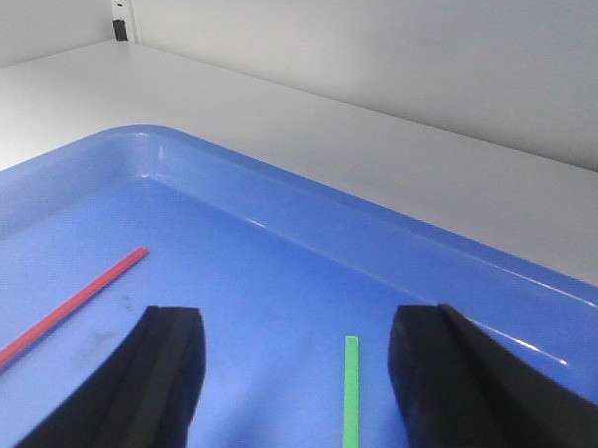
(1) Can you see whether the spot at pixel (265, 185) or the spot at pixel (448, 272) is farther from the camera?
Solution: The spot at pixel (265, 185) is the farther one.
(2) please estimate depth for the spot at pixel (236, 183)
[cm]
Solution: I'd estimate 28.6cm.
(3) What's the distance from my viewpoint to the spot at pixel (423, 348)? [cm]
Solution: About 9.2cm from the camera.
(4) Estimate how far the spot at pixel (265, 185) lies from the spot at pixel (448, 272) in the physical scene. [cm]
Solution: About 11.0cm.
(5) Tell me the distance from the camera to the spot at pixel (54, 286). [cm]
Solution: 23.7cm.
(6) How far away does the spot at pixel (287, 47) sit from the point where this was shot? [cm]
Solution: Its depth is about 45.9cm.
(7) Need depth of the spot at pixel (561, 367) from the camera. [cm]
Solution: Around 20.8cm.
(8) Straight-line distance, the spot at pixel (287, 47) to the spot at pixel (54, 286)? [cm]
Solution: It's about 31.6cm.
